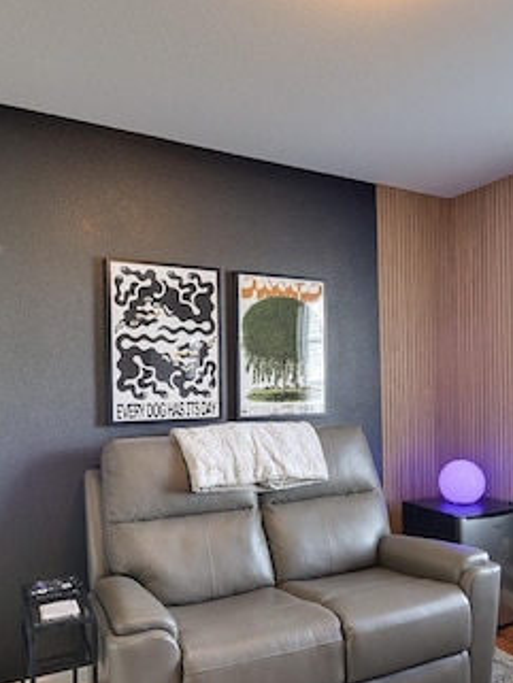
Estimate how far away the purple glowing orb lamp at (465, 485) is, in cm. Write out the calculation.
Edges: (437, 482), (487, 482)
Real size ≈ 27.4 cm
Size in pixels = 487 - 437 = 50 px
Focal length ≈ 620 px
Distance = focal length × real size / size in pixels = 620 × 27.4 / 50 = 339.8 cm
